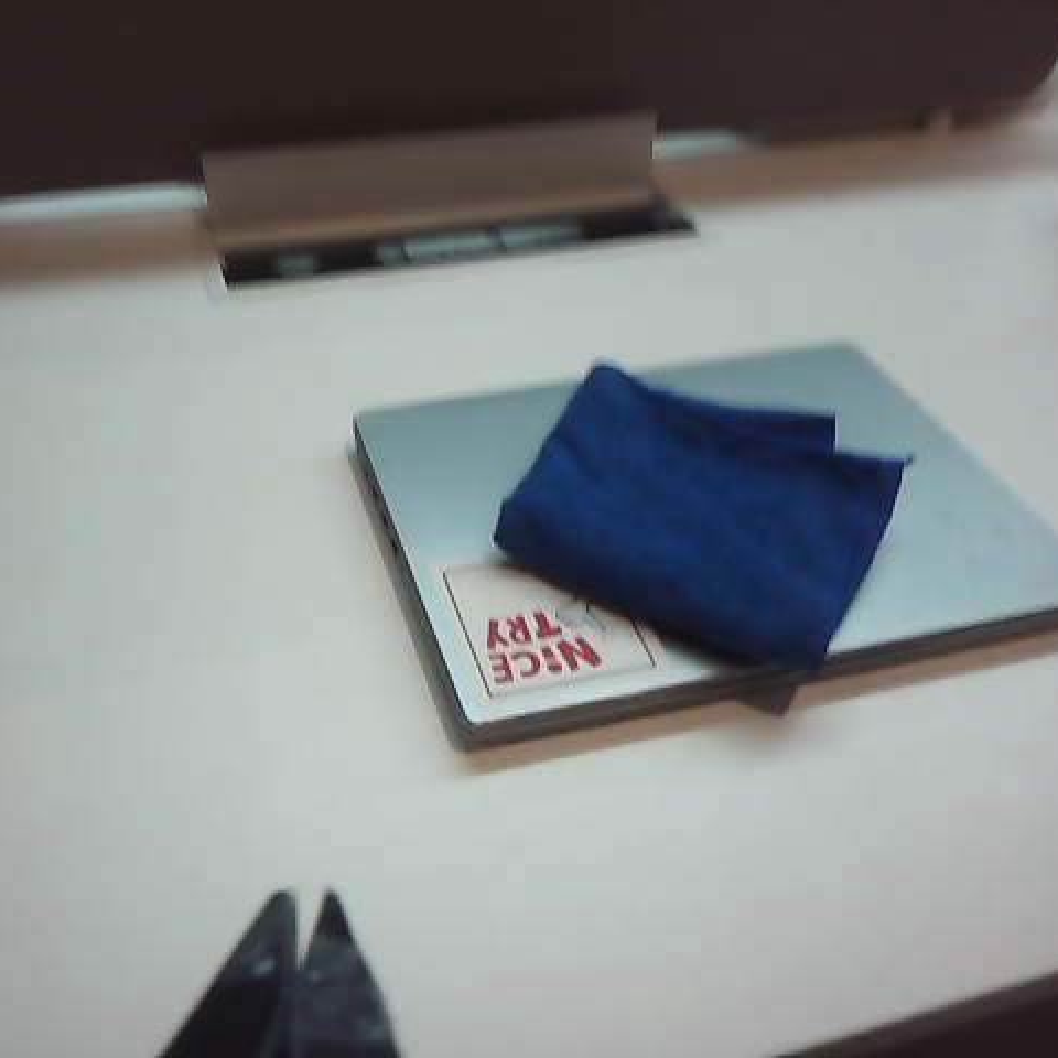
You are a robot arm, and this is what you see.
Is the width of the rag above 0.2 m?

No

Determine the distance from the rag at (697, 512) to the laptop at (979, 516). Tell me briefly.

It's about 0.152 m.

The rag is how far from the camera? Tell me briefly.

Roughly 0.487 m.

